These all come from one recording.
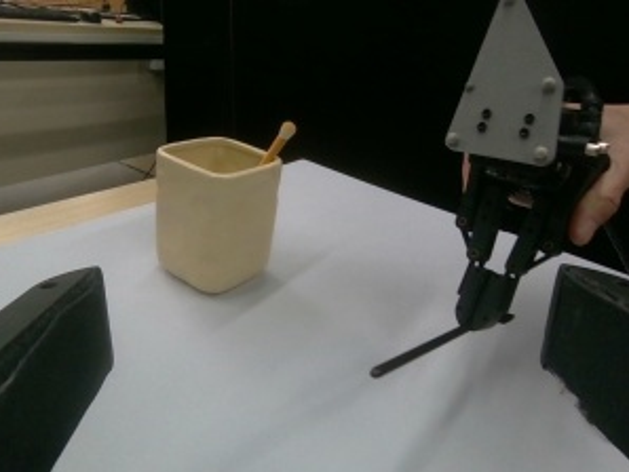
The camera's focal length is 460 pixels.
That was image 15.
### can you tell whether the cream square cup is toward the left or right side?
left

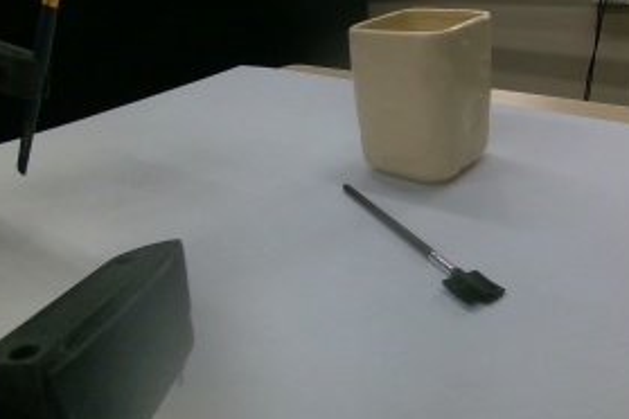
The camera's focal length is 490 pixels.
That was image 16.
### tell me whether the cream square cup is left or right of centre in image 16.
right

